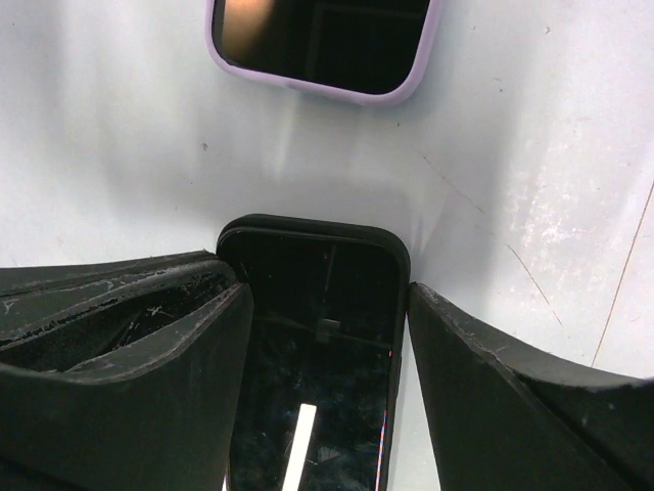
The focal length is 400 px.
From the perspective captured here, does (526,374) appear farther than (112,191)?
No

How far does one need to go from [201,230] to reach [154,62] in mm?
69

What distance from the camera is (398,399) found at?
0.16 metres

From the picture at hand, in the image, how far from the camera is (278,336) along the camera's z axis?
161mm

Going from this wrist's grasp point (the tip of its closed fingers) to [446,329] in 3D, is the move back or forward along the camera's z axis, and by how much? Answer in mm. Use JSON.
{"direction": "back", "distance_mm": 50}

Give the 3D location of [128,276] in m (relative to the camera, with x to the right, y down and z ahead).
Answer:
(-0.062, 0.011, 0.123)

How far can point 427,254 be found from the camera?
0.483 ft

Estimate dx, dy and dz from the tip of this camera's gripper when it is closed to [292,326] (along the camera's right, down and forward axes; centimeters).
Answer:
(-1.2, 1.7, 0.9)

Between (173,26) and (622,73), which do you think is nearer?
(622,73)

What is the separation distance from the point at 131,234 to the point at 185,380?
0.12 meters

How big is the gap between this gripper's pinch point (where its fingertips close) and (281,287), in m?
0.02

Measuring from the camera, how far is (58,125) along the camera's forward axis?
0.18 meters

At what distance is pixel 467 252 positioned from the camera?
5.63 inches

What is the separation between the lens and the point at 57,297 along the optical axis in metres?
0.11

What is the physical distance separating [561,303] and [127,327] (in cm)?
14.4

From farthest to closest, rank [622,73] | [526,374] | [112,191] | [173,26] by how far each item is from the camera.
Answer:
[112,191] → [173,26] → [622,73] → [526,374]

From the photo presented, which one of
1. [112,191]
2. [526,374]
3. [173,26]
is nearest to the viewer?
[526,374]

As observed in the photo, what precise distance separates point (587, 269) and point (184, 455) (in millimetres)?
134

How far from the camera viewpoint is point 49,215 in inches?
7.55

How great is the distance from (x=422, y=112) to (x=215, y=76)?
0.08 meters

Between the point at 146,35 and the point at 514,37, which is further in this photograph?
the point at 146,35

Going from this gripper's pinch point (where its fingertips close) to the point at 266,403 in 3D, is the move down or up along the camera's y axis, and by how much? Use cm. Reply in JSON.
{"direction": "down", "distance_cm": 5.3}

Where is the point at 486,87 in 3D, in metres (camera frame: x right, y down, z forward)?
(0.052, -0.050, 0.130)

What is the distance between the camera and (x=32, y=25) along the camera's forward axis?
0.17 m

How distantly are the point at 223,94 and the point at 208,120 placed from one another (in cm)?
1.2

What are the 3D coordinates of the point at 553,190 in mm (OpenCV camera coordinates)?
(76, -17, 131)

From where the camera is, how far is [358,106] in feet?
0.47
